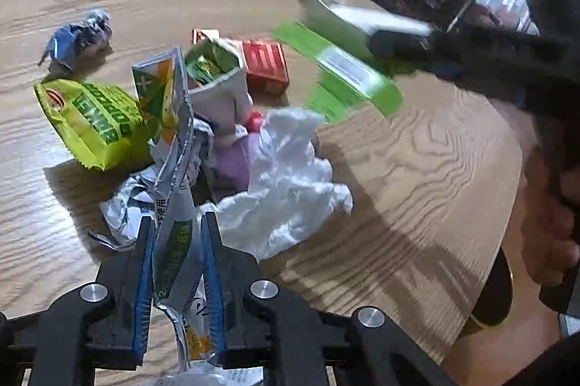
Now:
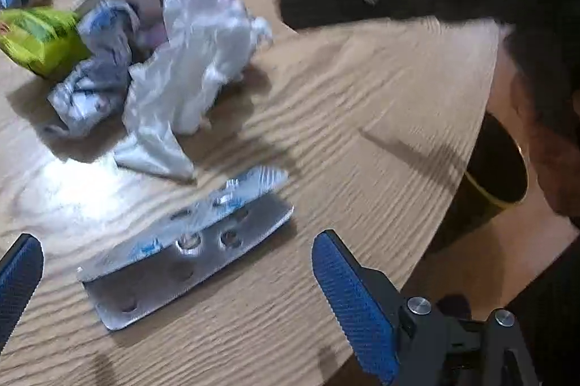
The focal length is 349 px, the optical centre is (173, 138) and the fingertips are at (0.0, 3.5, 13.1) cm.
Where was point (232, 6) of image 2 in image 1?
[320, 166]
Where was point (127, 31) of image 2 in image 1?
[201, 155]
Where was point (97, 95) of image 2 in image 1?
[153, 212]
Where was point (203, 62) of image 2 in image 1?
[277, 215]
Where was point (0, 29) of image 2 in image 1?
[53, 101]
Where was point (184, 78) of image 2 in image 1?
[253, 226]
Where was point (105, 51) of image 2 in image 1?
[171, 170]
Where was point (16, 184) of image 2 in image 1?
[48, 285]
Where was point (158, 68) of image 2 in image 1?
[231, 212]
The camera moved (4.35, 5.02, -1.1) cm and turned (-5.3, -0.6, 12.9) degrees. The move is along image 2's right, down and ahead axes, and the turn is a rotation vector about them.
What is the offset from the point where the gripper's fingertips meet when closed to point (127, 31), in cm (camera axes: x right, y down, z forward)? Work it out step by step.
Same point in image 1: (201, 155)
Lens distortion: small
Corrected for the turn = (201, 155) rotated by (5.3, 0.6, -12.9) degrees = (204, 116)
Shift in y = 116 - 31 = 85 px
Pixels from centre = 116 - 138 = -22 px
Depth = (focal length · move down - pixels from centre · move ahead) / shift = (349 · 5.02 - (-22) · (-1.1)) / 85 = (1751.98 - 24.2) / 85 = 1727.78 / 85 = 20.3 cm
Right of the camera ≈ -2.8 cm
Down from the camera ≈ -6.5 cm
From the fingertips = (right, down, depth) - fingertips = (-2.8, -6.5, 20.3) - (0.0, 3.5, 13.1) = (-2.8, -10.0, 7.2) cm
Between the fingers? no
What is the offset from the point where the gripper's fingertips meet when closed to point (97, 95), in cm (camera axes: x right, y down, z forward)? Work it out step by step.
Same point in image 1: (153, 212)
Lens distortion: small
Corrected for the turn = (153, 212) rotated by (5.3, 0.6, -12.9) degrees = (170, 181)
Shift in y = 181 - 95 = 86 px
Pixels from centre = 181 - 138 = 43 px
Depth = (focal length · move down - pixels from centre · move ahead) / shift = (349 · 5.02 - 43 · (-1.1)) / 86 = (1751.98 - (-47.3)) / 86 = 1799.28 / 86 = 20.9 cm
Right of the camera ≈ -4.7 cm
Down from the camera ≈ -2.7 cm
From the fingertips = (right, down, depth) - fingertips = (-4.7, -2.7, 20.9) - (0.0, 3.5, 13.1) = (-4.7, -6.2, 7.8) cm
Between the fingers? no
